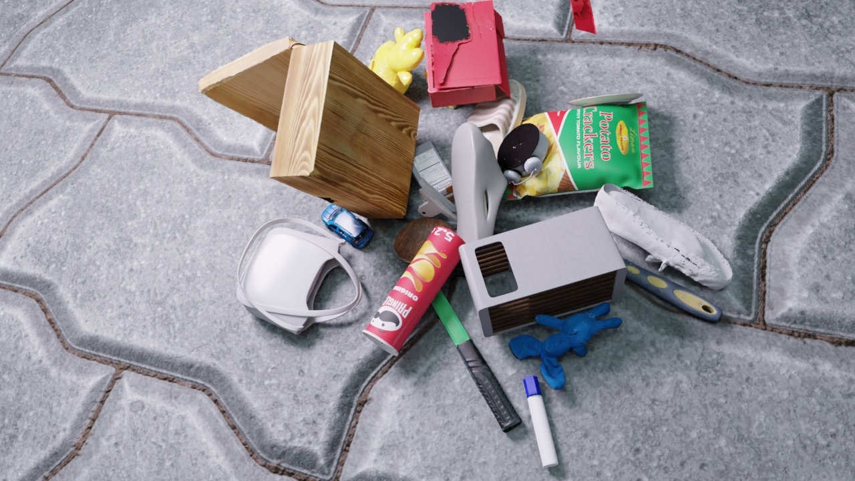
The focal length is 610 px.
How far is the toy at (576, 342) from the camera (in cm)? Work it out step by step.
Edge pixels: (609, 304), (542, 375)
Physical size ≈ 15.4 cm
Apparent size = √((609 - 542)² + (375 - 304)²) = 98 px
Depth = focal length · physical size / apparent size = 610 · 15.4 / 98 = 95.9 cm
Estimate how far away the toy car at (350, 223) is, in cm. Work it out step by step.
Edge pixels: (324, 209), (369, 241)
Physical size ≈ 10.7 cm
Apparent size = √((369 - 324)² + (241 - 209)²) = 55 px
Depth = focal length · physical size / apparent size = 610 · 10.7 / 55 = 118.7 cm
